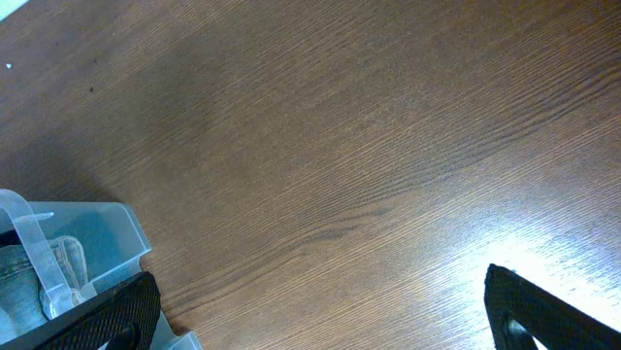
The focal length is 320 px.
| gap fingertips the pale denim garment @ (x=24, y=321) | 27.5 cm |
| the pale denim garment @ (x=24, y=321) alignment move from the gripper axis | left by 22.0 cm / down by 13.3 cm |
